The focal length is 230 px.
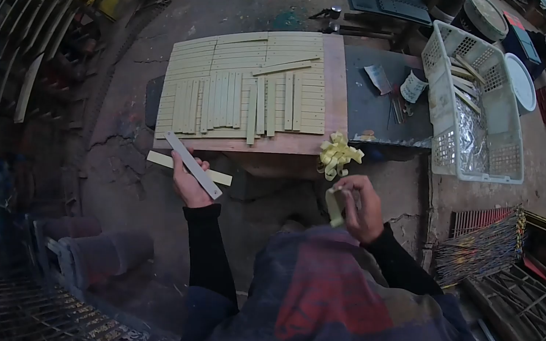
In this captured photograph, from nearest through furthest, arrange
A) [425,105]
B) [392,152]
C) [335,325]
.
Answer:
[335,325], [425,105], [392,152]

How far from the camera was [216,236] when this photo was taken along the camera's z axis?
0.391 metres

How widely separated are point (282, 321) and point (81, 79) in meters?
3.376

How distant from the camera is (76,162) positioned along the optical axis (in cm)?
186.4

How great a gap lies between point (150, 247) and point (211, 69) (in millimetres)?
1609

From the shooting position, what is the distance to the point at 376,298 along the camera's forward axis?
222 millimetres

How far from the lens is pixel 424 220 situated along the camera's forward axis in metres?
1.249

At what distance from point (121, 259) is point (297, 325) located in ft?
5.322

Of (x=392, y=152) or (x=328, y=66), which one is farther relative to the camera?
(x=392, y=152)

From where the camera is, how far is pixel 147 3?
5.996 feet

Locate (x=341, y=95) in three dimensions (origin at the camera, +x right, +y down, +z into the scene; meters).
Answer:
(0.200, -0.219, 0.608)

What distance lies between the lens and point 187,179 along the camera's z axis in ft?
1.249

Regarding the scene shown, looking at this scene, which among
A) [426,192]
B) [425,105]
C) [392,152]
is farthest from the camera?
[426,192]

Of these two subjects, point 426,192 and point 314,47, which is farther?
point 426,192

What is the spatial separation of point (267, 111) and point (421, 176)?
123.4cm

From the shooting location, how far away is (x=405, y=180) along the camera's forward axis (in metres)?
1.302

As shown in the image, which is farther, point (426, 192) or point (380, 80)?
point (426, 192)

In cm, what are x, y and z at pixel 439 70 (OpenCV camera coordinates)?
(48.3, -28.4, 46.8)

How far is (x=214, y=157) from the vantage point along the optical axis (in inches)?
59.24

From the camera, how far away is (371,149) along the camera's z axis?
116.1 cm

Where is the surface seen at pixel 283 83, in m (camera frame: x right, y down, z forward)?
(0.029, -0.251, 0.620)

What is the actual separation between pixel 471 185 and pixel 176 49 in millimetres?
2028

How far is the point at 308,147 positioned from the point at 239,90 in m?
0.261
